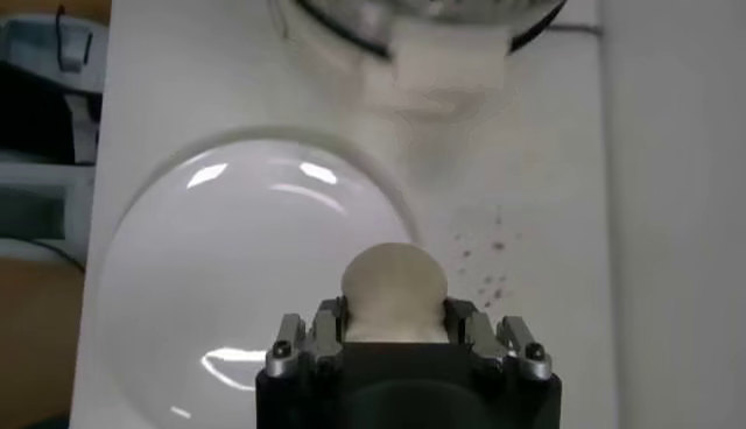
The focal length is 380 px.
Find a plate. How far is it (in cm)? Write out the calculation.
Position in the image: (211, 292)
Opposite edges: (129, 396), (327, 155)
Size in the image = √((327 - 129)² + (396 - 155)²) = 312 px
Physical size ≈ 31.1 cm
Distance = focal length · physical size / size in the image = 380 · 31.1 / 312 = 37.9 cm
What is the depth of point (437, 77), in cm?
26.2
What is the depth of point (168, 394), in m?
0.381
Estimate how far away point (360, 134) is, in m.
0.446
